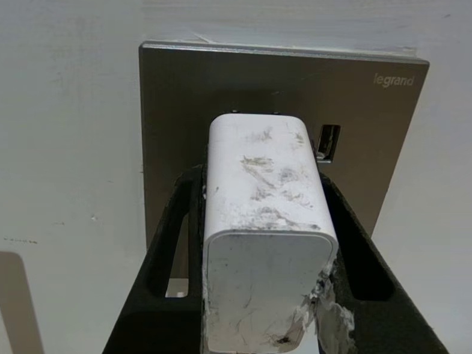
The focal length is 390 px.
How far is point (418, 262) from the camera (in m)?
0.179
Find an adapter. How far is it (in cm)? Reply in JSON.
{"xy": [268, 229], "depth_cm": 9.0}
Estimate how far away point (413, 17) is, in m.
0.122
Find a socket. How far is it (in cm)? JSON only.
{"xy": [376, 133], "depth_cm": 13.3}
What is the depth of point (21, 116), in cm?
13.5
